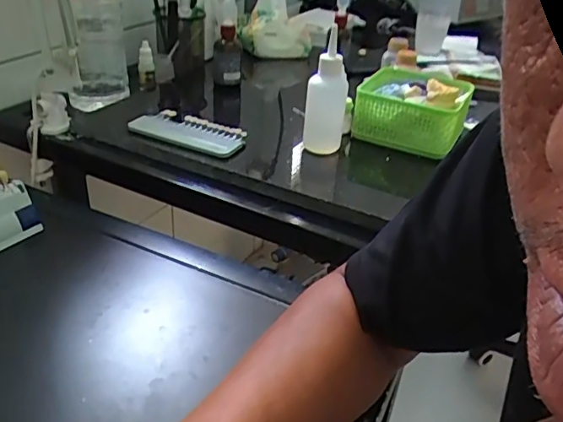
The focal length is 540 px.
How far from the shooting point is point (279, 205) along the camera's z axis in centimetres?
59.3

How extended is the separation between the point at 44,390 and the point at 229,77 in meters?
0.560

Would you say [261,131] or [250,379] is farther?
[261,131]

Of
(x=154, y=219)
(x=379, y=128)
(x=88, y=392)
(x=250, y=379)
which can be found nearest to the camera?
(x=250, y=379)

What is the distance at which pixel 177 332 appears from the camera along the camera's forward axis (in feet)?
1.616

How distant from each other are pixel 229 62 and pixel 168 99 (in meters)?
0.195

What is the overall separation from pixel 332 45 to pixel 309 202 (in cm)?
18.9

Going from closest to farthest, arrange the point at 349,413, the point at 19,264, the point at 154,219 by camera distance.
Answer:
the point at 349,413 < the point at 19,264 < the point at 154,219

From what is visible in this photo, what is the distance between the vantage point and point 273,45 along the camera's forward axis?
1022 millimetres

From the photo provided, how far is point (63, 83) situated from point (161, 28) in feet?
0.923

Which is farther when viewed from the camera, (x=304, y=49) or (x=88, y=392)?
(x=304, y=49)

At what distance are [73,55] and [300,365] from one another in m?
0.530

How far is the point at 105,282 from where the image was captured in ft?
1.790

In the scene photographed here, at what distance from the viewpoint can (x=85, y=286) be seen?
54.6 cm

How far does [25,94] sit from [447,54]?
0.843m

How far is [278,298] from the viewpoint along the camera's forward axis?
0.542 meters

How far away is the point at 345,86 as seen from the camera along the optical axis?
658mm

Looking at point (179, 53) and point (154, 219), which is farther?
point (154, 219)

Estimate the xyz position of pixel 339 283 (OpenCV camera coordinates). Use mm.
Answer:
(45, 56, 414)

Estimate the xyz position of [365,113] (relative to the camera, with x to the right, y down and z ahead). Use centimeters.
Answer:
(11.0, -12.8, 70.5)

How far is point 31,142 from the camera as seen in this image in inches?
27.72

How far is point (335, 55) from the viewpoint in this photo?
2.055ft

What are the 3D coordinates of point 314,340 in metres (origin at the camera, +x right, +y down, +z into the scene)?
(0.022, 0.086, 0.355)
